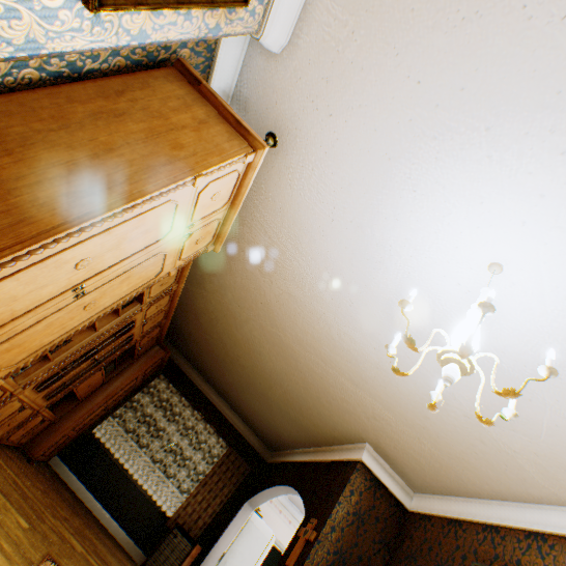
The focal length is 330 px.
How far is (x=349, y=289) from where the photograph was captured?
354cm

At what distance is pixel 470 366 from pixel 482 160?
133cm

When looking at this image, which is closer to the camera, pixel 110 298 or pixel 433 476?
pixel 110 298

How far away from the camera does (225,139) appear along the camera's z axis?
2.30 meters

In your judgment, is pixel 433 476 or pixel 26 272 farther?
pixel 433 476

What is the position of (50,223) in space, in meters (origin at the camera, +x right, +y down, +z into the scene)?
(-1.08, -0.28, 1.61)

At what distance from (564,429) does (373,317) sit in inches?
74.5

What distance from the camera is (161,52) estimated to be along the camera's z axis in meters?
2.34

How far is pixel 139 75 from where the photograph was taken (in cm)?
224

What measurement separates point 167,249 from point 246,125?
1119 mm

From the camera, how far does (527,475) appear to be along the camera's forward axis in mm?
3407

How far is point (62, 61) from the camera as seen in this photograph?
1937 millimetres

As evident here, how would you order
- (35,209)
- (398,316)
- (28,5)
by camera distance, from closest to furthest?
1. (28,5)
2. (35,209)
3. (398,316)

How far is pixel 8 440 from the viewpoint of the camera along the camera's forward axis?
4.59 metres

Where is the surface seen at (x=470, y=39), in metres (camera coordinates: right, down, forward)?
(1.07, -1.39, 1.79)

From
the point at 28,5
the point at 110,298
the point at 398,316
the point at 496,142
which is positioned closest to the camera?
the point at 28,5

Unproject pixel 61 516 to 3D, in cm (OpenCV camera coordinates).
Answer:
(-283, 299, 455)

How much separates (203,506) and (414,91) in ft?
28.3

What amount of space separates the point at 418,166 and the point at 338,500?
4674 mm

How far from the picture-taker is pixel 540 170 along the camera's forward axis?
191 cm

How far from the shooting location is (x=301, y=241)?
3.60m

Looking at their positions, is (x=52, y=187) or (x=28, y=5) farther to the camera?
(x=52, y=187)

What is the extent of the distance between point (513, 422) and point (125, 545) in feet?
24.8
